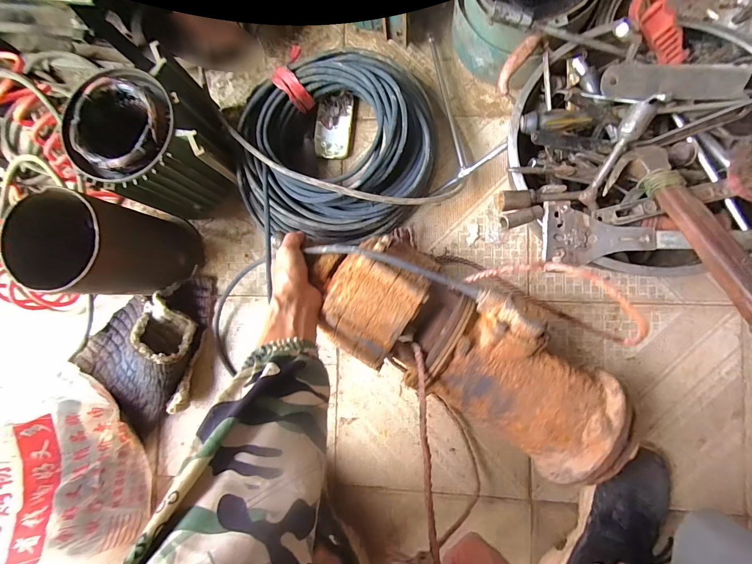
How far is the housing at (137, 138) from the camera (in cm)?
48.6
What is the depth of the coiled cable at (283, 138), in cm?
50.7
